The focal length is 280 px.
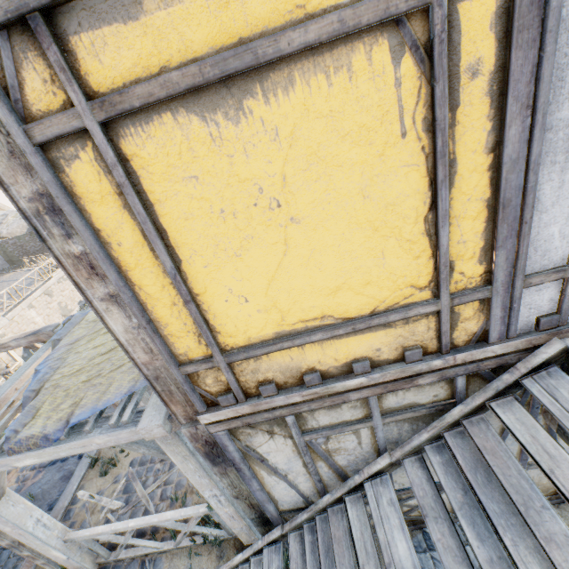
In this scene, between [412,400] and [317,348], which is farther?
[412,400]

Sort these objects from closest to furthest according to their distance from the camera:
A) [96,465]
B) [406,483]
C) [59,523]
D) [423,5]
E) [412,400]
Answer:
[423,5], [412,400], [406,483], [59,523], [96,465]

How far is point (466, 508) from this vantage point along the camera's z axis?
219cm

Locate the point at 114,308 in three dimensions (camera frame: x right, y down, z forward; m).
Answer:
(-1.23, 0.17, 2.05)

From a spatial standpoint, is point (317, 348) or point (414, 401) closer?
point (317, 348)

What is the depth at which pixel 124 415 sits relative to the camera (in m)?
2.91

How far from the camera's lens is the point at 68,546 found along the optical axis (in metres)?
4.21

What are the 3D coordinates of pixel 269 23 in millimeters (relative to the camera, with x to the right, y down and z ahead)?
(-69, -1229, 1340)

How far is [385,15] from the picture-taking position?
1321 mm

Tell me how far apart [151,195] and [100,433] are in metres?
2.61

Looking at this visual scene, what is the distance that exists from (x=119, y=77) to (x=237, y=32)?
0.62 m

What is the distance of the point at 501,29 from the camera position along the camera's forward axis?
1390mm

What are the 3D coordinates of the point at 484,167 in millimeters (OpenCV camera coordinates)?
(1195, -697, 1696)

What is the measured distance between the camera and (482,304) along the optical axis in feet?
7.15

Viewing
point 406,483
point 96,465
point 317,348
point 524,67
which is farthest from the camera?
point 96,465

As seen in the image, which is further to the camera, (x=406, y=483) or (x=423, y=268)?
(x=406, y=483)

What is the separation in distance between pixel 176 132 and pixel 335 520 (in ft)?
12.5

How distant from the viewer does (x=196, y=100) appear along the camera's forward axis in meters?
1.47

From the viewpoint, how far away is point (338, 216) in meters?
1.80

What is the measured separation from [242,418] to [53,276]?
26906 mm

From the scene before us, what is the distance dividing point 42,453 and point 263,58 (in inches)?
161

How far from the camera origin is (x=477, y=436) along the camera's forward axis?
235cm

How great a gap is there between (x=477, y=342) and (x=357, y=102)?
6.82 feet
